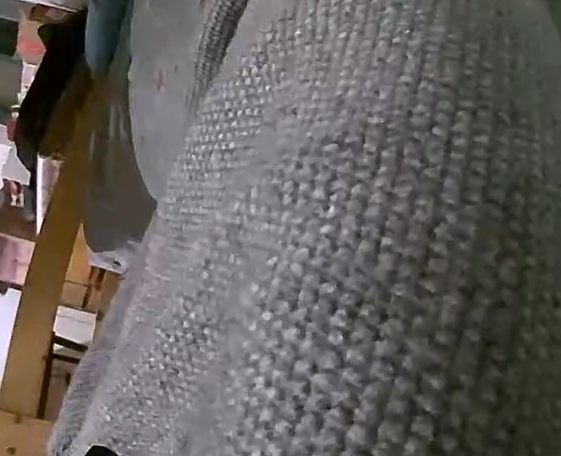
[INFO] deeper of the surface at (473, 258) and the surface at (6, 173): the surface at (6, 173)
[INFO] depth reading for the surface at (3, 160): 2.08 meters
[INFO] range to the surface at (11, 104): 2.02 meters
